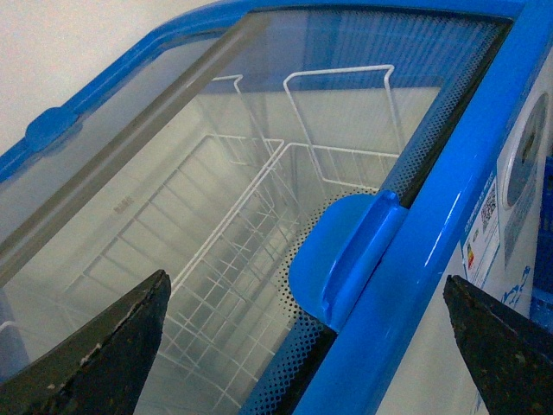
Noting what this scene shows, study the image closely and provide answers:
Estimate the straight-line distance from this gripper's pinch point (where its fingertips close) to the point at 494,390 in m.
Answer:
0.052

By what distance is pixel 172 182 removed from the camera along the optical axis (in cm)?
64.5

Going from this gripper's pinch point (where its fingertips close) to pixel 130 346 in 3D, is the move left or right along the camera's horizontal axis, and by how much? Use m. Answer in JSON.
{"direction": "left", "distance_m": 0.042}

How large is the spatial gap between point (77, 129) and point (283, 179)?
0.310m

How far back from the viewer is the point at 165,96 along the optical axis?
0.356 m

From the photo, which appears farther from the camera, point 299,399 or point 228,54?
point 228,54

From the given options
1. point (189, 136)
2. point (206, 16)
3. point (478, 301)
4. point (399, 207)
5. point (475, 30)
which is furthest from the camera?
point (189, 136)

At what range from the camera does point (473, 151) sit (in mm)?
193

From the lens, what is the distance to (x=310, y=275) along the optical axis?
0.174m

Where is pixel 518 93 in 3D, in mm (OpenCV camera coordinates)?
(146, -72, 206)

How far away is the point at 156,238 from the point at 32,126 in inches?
10.32

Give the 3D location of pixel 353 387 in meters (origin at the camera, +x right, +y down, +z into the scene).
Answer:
(0.032, 0.073, 0.144)

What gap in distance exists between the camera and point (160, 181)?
2.060ft

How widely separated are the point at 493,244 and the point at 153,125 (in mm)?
314

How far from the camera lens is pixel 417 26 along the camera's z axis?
297mm

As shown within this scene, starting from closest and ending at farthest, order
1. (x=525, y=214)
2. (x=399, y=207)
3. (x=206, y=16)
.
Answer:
1. (x=399, y=207)
2. (x=525, y=214)
3. (x=206, y=16)

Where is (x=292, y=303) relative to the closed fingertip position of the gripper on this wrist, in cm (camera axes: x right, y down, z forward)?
(0.0, 2.8, 8.6)

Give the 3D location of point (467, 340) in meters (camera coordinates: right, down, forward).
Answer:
(0.051, 0.034, 0.091)

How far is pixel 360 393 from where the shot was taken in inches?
5.57

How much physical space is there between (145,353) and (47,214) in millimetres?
278

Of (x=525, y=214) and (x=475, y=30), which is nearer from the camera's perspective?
(x=475, y=30)

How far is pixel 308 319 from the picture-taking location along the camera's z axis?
0.581 ft

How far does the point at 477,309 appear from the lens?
86 millimetres

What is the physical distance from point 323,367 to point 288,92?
1.209ft

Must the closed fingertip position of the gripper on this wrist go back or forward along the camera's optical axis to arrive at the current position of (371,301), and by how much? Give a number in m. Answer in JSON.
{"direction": "forward", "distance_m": 0.060}

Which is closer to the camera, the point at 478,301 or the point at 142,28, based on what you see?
the point at 478,301

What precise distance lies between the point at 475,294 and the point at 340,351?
7.9 cm
